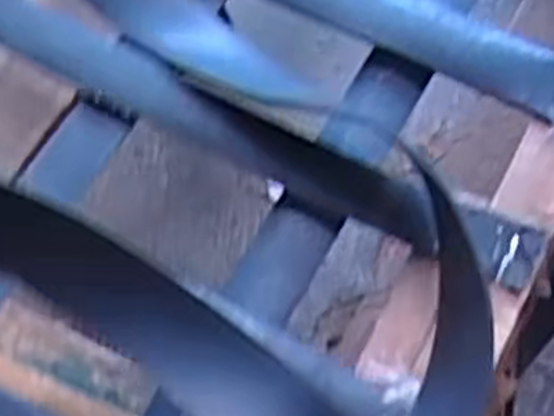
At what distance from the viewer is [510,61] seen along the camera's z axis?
1.255ft

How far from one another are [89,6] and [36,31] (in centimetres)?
2.5

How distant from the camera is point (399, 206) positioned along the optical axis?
35.7 centimetres

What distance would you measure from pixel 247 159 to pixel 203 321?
80 mm

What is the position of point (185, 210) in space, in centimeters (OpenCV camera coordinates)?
(-6.0, 0.1, 67.3)

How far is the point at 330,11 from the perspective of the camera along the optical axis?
0.395m

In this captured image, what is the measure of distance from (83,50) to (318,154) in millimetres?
102

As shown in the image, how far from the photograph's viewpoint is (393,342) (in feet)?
1.108

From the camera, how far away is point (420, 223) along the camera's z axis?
1.160ft

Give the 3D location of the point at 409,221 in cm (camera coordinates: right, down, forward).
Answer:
(4.7, 0.5, 35.4)

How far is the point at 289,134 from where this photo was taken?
37.5 cm

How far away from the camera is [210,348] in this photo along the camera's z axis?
305mm

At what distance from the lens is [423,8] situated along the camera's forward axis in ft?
1.291

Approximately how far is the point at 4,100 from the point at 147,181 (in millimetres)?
171

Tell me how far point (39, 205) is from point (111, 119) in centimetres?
8.5

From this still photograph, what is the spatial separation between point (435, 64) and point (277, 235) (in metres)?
0.093

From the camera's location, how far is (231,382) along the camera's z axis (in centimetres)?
30.1

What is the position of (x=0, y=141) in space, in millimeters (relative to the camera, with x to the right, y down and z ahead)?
(-136, -33, 502)
